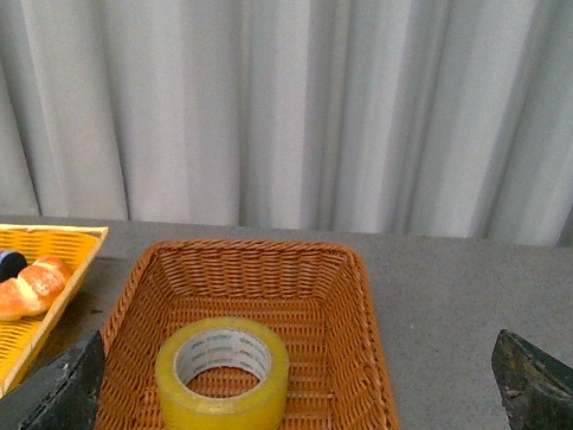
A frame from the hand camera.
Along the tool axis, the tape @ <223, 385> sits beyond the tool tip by 0.23 meters.
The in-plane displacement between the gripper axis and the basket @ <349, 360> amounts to 0.08 meters right and 0.24 meters down.
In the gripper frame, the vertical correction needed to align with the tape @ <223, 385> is 0.27 meters down.
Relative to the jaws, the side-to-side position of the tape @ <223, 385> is 0.03 meters left.
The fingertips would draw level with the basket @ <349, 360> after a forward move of 0.23 meters.
